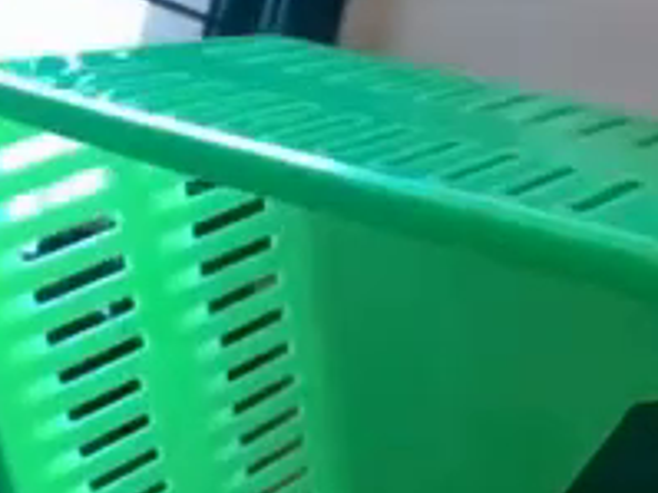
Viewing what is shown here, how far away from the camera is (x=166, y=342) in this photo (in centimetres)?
17.8

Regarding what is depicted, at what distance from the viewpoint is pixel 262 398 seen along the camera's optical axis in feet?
0.618

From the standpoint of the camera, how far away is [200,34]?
2.039 feet

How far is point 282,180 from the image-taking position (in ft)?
0.322

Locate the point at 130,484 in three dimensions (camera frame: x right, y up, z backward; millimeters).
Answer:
(-29, -37, -180)

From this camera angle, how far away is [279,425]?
0.626 feet

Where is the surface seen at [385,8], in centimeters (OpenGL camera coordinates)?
(2.8, 11.0, -50.4)

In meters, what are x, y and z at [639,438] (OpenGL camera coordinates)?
(0.027, -0.017, -0.090)

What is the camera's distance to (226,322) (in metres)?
0.181

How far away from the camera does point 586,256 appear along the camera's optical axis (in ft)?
0.251

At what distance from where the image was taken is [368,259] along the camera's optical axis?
177 mm

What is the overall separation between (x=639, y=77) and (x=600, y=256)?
313mm

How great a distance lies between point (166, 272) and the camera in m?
0.175
